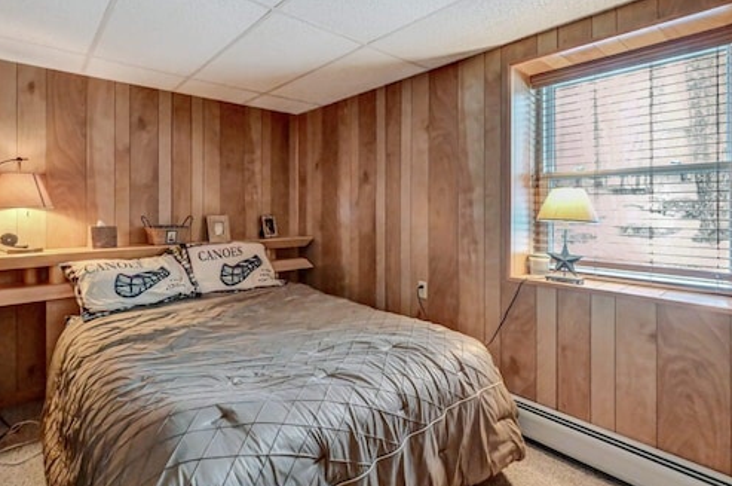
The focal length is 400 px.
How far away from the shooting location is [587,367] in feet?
6.94

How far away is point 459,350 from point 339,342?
53cm

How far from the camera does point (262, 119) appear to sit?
3506 millimetres

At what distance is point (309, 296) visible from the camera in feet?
8.70

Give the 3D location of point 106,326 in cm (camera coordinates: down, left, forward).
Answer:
(42, 132, 192)

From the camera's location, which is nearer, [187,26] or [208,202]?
[187,26]

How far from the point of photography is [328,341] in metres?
1.82

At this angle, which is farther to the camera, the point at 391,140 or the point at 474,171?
the point at 391,140

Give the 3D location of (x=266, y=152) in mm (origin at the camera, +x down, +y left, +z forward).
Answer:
(-850, 939, 3568)

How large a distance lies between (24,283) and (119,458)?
201 centimetres

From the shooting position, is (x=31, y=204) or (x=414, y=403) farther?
(x=31, y=204)

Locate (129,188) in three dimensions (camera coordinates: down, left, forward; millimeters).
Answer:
(-411, 1761, 2771)

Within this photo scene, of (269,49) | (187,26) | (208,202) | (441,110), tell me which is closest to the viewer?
(187,26)

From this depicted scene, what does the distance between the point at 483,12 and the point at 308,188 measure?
217cm

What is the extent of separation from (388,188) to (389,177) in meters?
0.08

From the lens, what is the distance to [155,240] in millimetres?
2777

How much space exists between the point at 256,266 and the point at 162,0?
5.79 feet

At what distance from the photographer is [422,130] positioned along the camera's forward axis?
8.92 ft

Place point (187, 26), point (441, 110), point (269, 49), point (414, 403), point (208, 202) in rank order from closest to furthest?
point (414, 403), point (187, 26), point (269, 49), point (441, 110), point (208, 202)

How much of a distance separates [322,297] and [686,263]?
1902mm

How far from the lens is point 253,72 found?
2552 millimetres

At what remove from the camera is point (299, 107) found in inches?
137

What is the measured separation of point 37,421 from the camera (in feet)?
7.27
